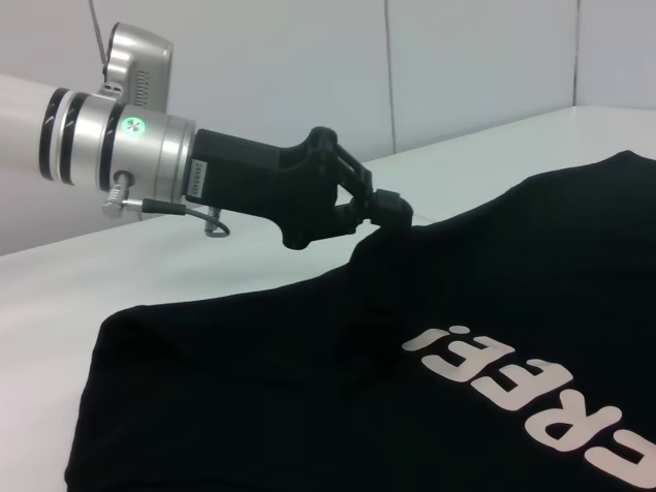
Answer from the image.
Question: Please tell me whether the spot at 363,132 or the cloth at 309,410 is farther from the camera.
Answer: the spot at 363,132

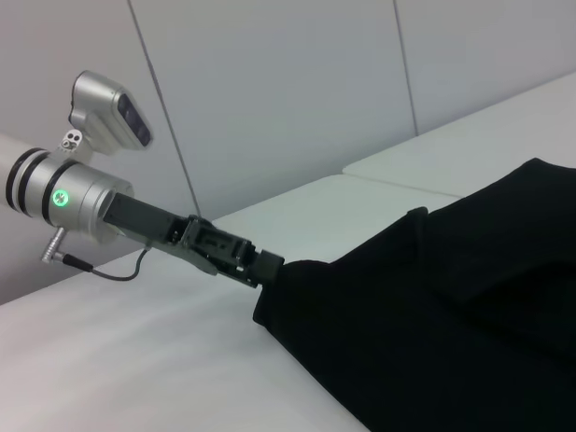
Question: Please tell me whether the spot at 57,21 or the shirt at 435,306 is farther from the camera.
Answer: the spot at 57,21

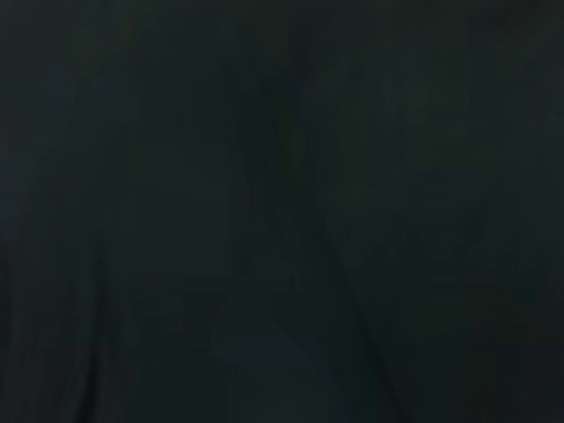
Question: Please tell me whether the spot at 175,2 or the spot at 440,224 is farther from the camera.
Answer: the spot at 175,2

